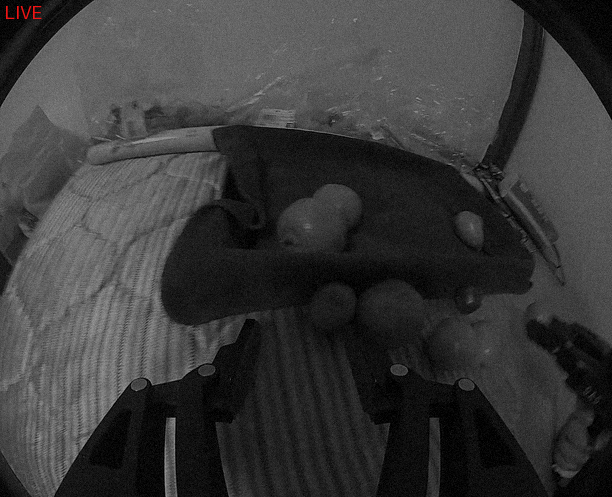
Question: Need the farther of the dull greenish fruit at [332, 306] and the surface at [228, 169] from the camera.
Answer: surface at [228, 169]

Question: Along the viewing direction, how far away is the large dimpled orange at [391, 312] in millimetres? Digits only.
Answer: 116

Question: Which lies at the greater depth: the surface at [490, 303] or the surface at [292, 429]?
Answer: surface at [490, 303]

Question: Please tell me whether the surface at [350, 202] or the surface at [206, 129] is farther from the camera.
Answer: surface at [206, 129]

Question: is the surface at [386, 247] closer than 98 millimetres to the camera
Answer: no

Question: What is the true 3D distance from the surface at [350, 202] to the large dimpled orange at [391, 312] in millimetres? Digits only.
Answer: 90

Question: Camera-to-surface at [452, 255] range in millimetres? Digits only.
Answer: 142

